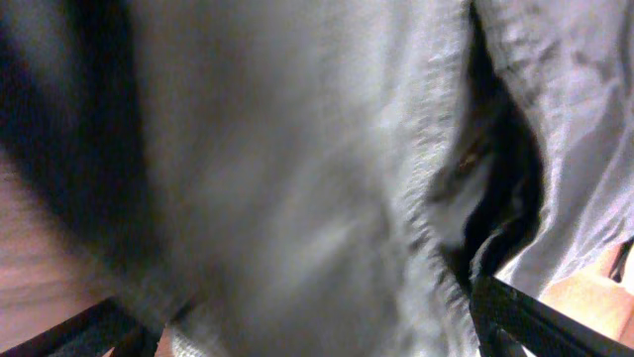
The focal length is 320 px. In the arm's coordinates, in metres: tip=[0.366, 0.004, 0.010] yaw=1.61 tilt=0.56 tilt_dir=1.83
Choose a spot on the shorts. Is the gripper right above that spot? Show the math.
Shorts: at (298, 149)
Spot straight below the gripper: (294, 270)
Gap right in the image ≈ 0.005 m
Gap up in the image ≈ 0.040 m
Image right, in the arm's axes = (cos(yaw), sin(yaw)) = (cos(1.61), sin(1.61)) = (-0.039, 0.999)
Image up, in the arm's axes = (-sin(yaw), cos(yaw)) = (-0.999, -0.039)
Move = gap right × image right + gap up × image up = 0.005 × (-0.039, 0.999) + 0.040 × (-0.999, -0.039) = (-0.040, 0.003) m
New position = tip + move = (0.366, 0.004) + (-0.040, 0.003) = (0.326, 0.007) m
Length of the move = √((-0.040)² + 0.003²) = 0.040 m
Lined up (within 0.02 m)? 0.040 ≥ 0.02, so no
